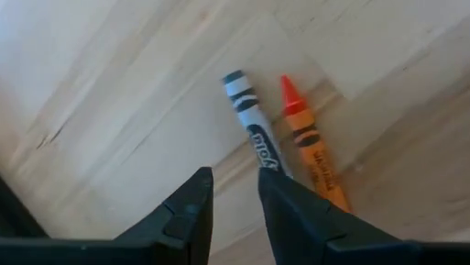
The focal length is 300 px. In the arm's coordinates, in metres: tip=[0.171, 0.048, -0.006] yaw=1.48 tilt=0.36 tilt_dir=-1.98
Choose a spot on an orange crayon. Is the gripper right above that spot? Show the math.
Orange crayon: pixel (309, 147)
Going straight down, the gripper lands at: (248, 173)
Gap right in the image ≈ 0.022 m
Gap up in the image ≈ 0.014 m
Image right, in the arm's axes = (cos(yaw), sin(yaw)) = (cos(1.48), sin(1.48)) = (0.091, 0.996)
Image up, in the arm's axes = (-sin(yaw), cos(yaw)) = (-0.996, 0.091)
Move = gap right · image right + gap up · image up = 0.022 · (0.091, 0.996) + 0.014 · (-0.996, 0.091) = (-0.012, 0.023) m
Target = tip + move = (0.171, 0.048) + (-0.012, 0.023) = (0.159, 0.071) m
Distance to move = √((-0.012)² + 0.023²) = 0.026 m
Lined up (within 0.02 m)? 0.026 ≥ 0.02, so no
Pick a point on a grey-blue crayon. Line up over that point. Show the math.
Grey-blue crayon: pixel (266, 158)
Going straight down, the gripper lands at: (248, 173)
Gap right in the image ≈ 0.007 m
Gap up in the image ≈ 0.009 m
Image right, in the arm's axes = (cos(yaw), sin(yaw)) = (cos(1.48), sin(1.48)) = (0.091, 0.996)
Image up, in the arm's axes = (-sin(yaw), cos(yaw)) = (-0.996, 0.091)
Move = gap right · image right + gap up · image up = 0.007 · (0.091, 0.996) + 0.009 · (-0.996, 0.091) = (-0.008, 0.008) m
Target = tip + move = (0.171, 0.048) + (-0.008, 0.008) = (0.163, 0.056) m
Distance to move = √((-0.008)² + 0.008²) = 0.011 m
Lined up already (within 0.02 m)? 0.011 < 0.02, so yes
